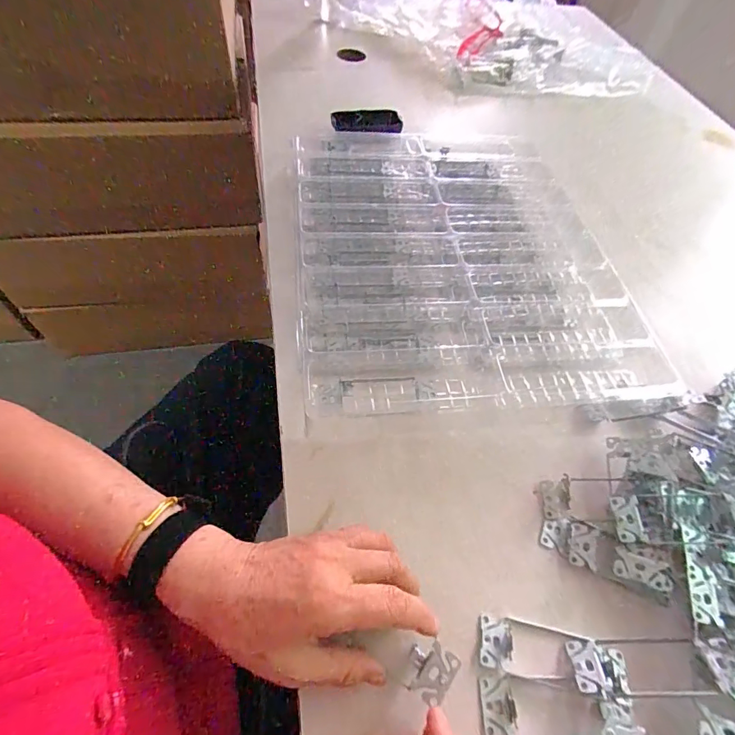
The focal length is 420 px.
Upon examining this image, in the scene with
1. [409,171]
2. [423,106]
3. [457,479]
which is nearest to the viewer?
[457,479]

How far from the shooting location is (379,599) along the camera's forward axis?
0.265m

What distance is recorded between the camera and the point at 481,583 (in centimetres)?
33.2

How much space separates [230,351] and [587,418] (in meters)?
0.347

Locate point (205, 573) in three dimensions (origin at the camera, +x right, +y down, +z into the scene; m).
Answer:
(-0.104, 0.132, 0.271)

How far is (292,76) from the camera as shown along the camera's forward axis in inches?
29.96

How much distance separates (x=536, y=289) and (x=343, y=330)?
22.4cm

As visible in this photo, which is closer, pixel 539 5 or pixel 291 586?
pixel 291 586

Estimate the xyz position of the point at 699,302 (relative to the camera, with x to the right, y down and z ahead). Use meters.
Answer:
(0.439, -0.086, 0.557)

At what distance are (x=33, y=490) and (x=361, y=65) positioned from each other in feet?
2.984

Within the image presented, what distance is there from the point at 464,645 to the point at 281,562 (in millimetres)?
150

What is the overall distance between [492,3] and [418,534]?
105.1 centimetres

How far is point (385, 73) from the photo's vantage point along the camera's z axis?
2.785 feet

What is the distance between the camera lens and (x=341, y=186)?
1.695 feet

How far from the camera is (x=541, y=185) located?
1.786ft

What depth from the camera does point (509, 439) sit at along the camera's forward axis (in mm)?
405

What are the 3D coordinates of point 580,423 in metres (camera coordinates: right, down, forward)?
(0.208, 0.055, 0.411)

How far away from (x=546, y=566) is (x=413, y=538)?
110 millimetres

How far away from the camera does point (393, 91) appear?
849 millimetres

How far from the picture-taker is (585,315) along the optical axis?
0.450m

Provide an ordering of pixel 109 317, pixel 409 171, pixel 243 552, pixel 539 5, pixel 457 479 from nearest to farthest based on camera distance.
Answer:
pixel 243 552 < pixel 109 317 < pixel 457 479 < pixel 409 171 < pixel 539 5

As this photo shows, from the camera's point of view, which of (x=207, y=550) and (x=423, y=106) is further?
(x=423, y=106)

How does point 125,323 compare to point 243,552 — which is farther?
point 125,323
